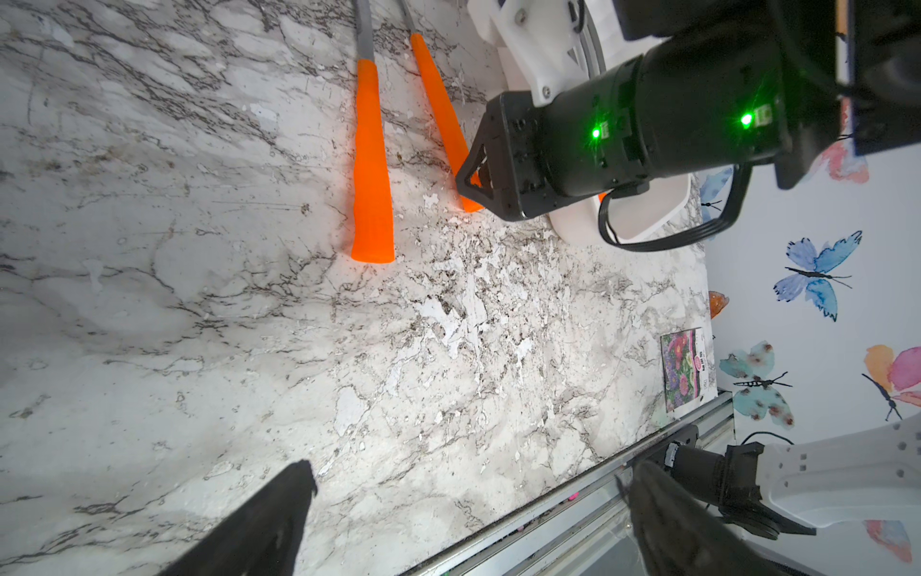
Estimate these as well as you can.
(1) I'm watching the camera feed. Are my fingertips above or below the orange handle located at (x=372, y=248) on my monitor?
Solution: below
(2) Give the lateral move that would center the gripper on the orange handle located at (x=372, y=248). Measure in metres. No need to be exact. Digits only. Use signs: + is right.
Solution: -0.06
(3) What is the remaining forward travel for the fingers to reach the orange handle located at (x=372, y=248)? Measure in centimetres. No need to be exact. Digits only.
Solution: 15
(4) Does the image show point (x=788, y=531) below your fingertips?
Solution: yes
